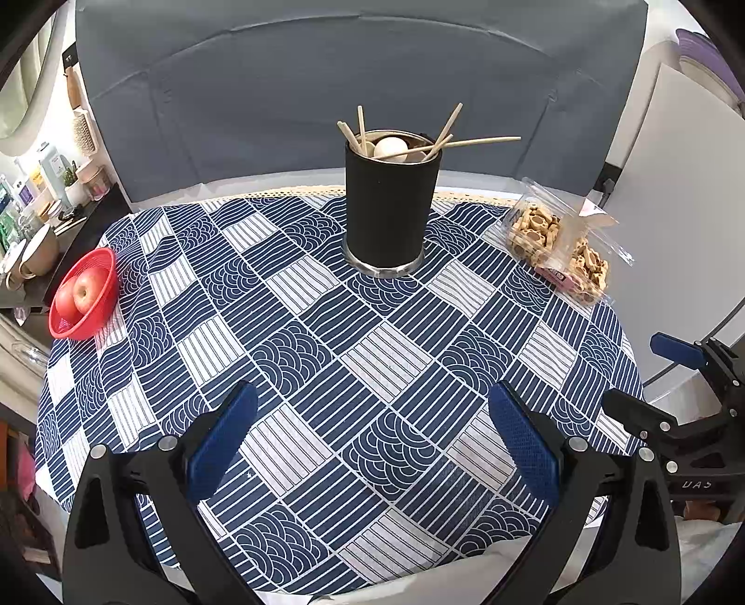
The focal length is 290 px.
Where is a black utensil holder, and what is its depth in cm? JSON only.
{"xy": [389, 209], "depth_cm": 29.4}
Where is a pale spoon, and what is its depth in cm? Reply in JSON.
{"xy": [389, 148], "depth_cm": 30.4}
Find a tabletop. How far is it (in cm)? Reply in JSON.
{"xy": [382, 353], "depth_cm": 31.1}
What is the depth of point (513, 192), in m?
0.539
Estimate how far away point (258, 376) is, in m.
0.288
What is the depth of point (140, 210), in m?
0.512
